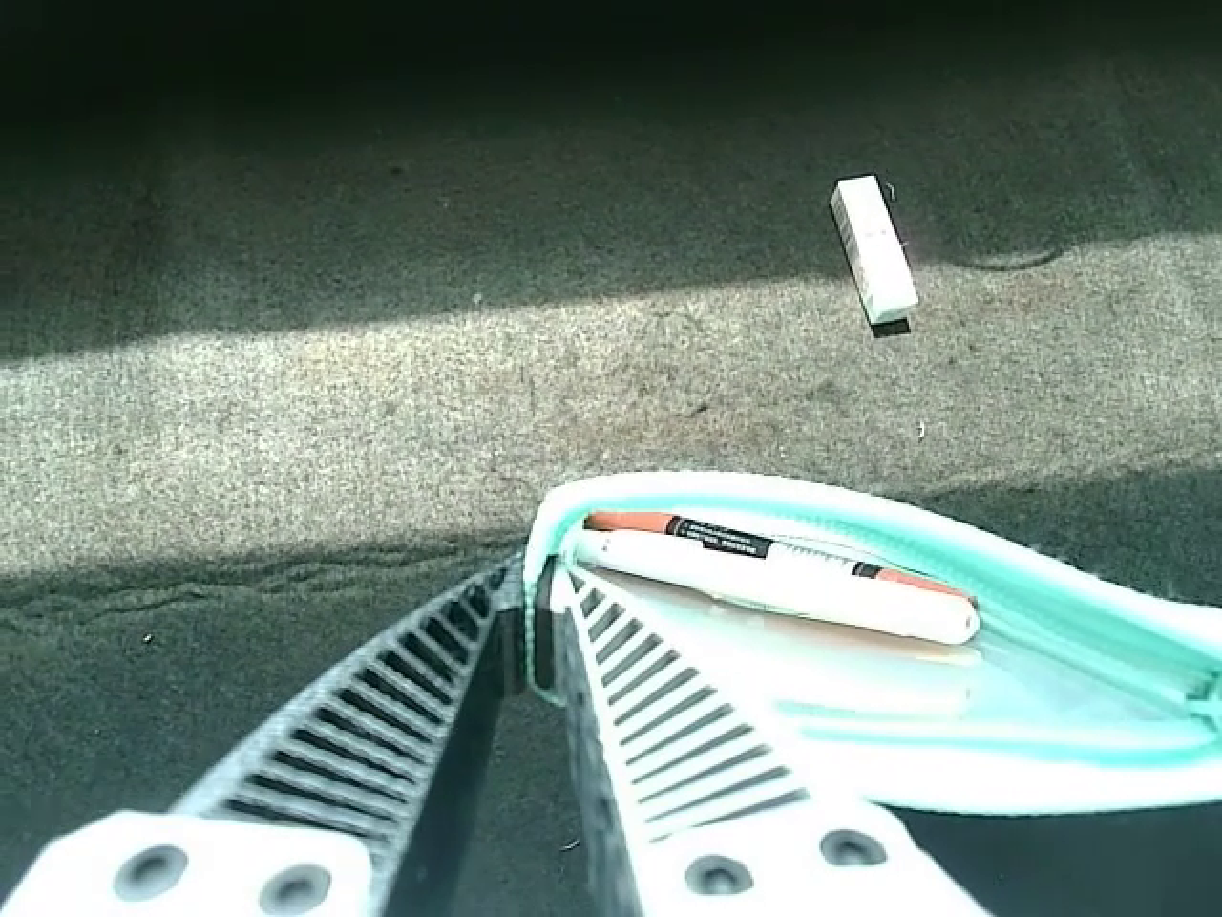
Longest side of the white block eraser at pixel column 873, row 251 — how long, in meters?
0.055 m, roughly.
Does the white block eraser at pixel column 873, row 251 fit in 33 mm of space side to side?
Yes.
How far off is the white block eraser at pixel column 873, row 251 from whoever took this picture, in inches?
12.6 in.
